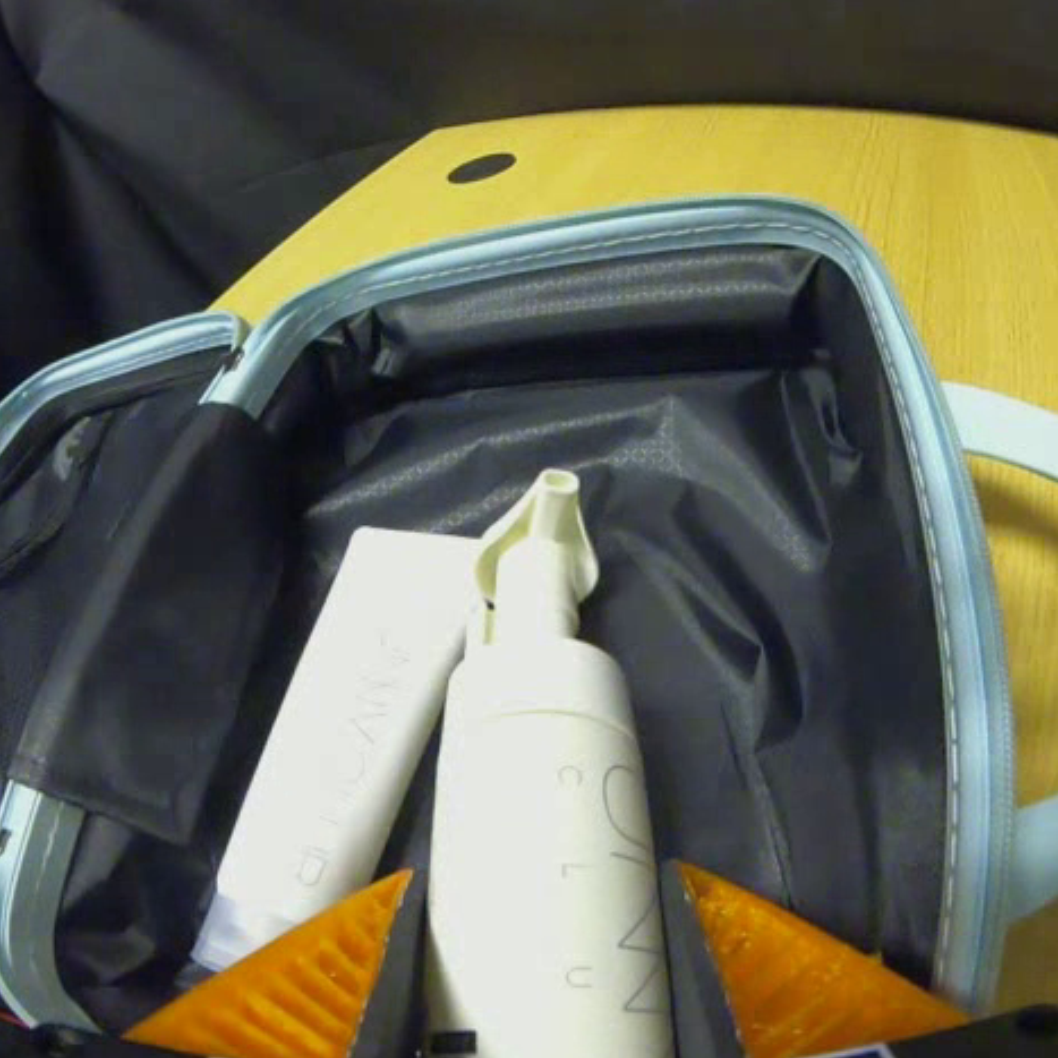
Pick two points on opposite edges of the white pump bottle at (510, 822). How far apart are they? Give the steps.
Real size ≈ 4.3 cm
Endpoints: (433, 822), (649, 822)
Size in the image = 649 - 433 = 216 px
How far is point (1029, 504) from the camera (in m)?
0.212
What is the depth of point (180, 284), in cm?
72.3
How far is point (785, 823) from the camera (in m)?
0.170
